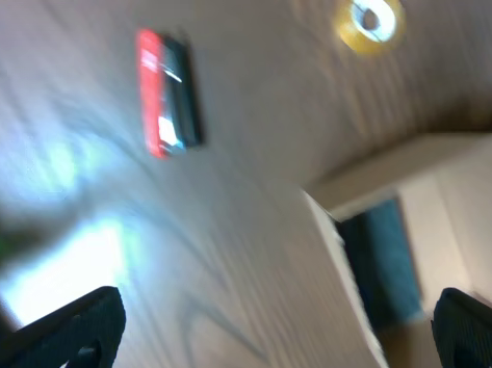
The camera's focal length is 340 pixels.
Prompt: Quick sanity check: is the yellow tape roll at (369, 19) closer than 20 centimeters to the end effector tips?
A) No
B) Yes
Response: A

